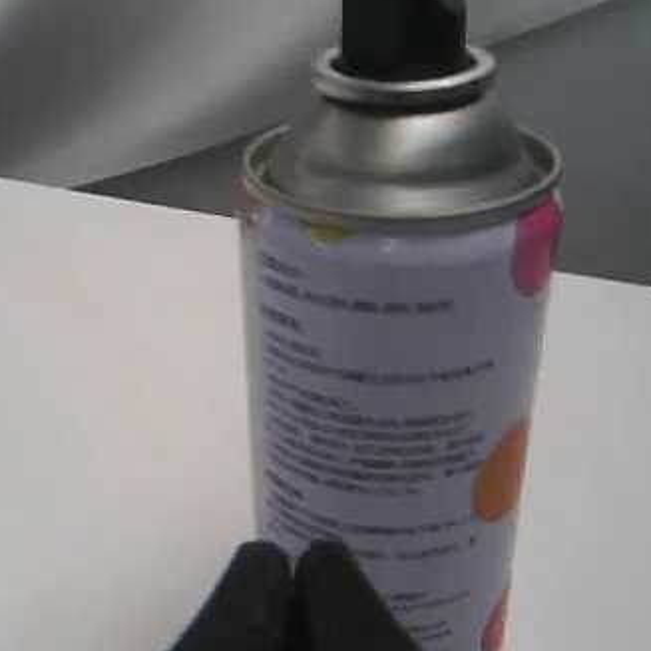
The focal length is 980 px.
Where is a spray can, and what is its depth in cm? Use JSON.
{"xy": [401, 216], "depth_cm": 15.8}
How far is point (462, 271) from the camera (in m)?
0.16
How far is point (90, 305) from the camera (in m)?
0.41
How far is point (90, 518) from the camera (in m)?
0.30
